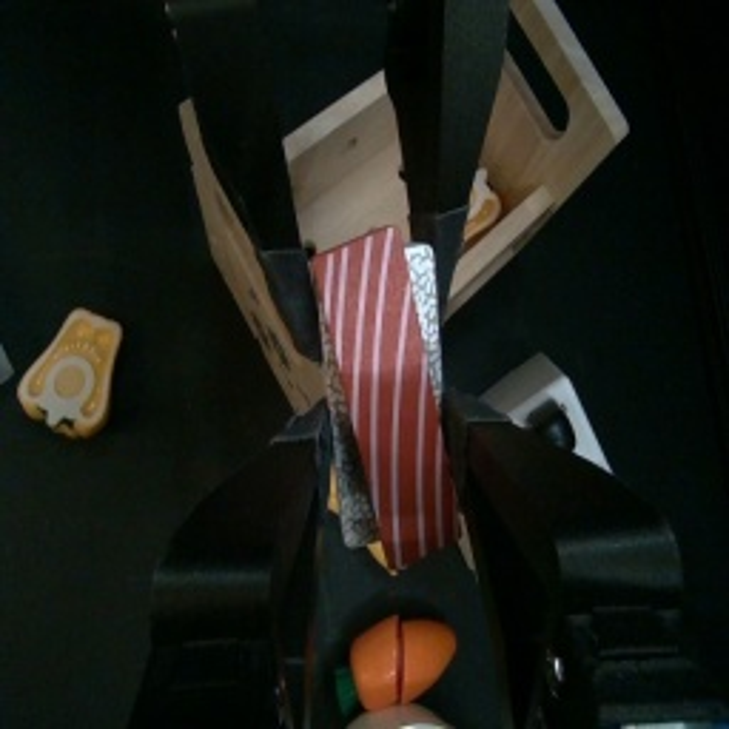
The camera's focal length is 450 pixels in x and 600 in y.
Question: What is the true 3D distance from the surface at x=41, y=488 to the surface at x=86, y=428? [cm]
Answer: 4.4 centimetres

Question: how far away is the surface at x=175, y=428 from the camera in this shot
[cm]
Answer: The depth is 30.0 centimetres.

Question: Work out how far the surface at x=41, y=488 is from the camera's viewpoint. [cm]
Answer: The depth is 27.8 centimetres.

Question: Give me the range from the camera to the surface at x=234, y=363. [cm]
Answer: Roughly 31.9 centimetres from the viewpoint.

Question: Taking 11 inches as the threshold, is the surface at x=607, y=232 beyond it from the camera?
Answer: Yes.

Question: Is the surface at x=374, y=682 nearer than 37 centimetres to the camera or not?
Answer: Yes.

